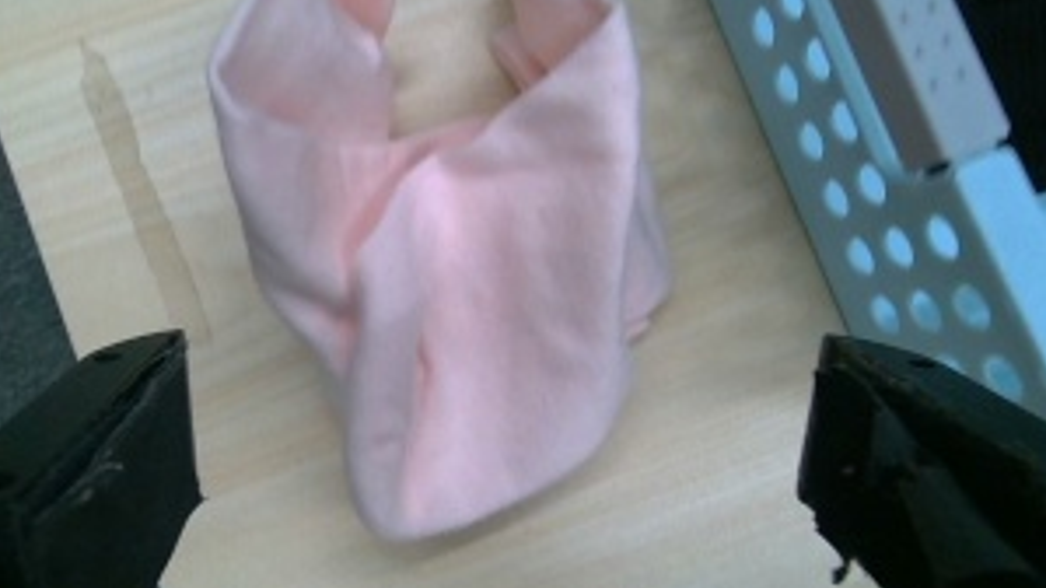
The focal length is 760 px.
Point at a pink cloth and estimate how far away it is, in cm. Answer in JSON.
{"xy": [460, 246], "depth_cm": 18.7}
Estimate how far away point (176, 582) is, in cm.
20.3
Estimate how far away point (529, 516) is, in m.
0.20
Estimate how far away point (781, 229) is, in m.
0.21
